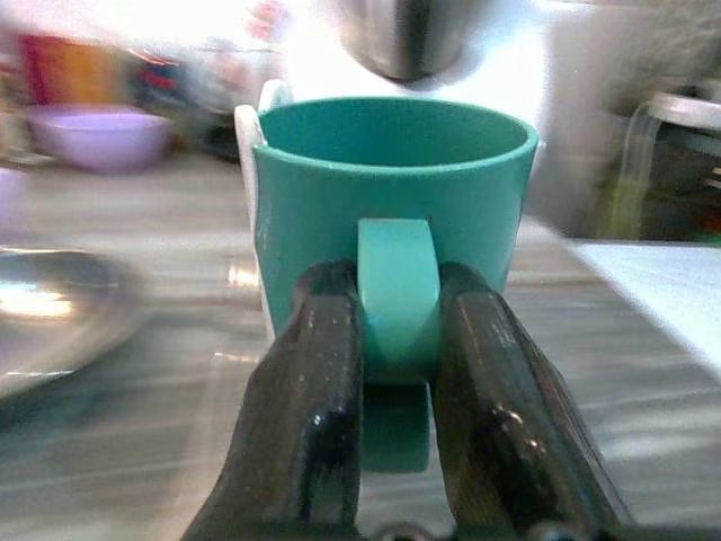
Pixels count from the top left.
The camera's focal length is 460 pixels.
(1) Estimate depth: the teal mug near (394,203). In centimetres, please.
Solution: 9.3cm.
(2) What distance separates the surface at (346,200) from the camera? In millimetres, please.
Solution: 94mm.
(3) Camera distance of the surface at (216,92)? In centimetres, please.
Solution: 67.4cm.
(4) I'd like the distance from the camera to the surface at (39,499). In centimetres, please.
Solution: 16.1cm.
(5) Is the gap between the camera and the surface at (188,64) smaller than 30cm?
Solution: No.
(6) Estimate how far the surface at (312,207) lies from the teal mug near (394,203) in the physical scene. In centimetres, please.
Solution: 1.8cm.
